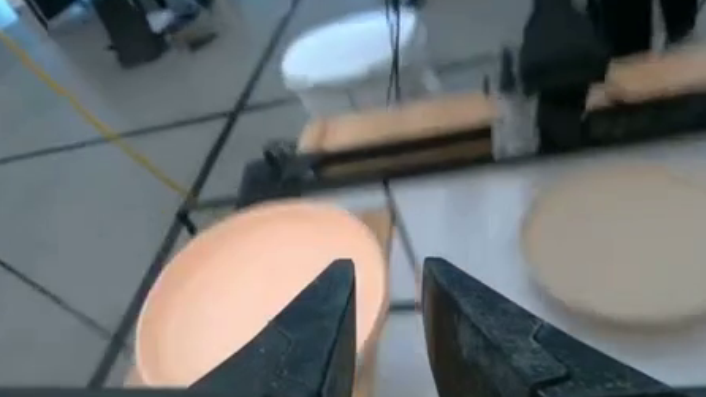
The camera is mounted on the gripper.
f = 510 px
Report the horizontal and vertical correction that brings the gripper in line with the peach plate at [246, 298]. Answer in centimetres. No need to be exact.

Left 8 centimetres, then down 15 centimetres.

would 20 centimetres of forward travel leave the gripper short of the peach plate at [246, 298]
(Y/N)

Y.

